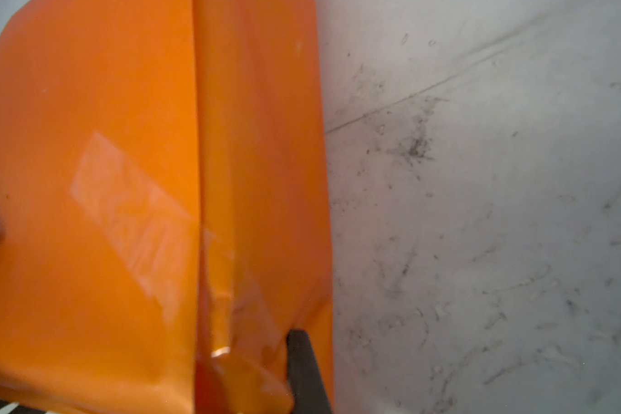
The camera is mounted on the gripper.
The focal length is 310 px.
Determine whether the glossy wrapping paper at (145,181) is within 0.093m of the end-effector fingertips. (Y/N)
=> Y.
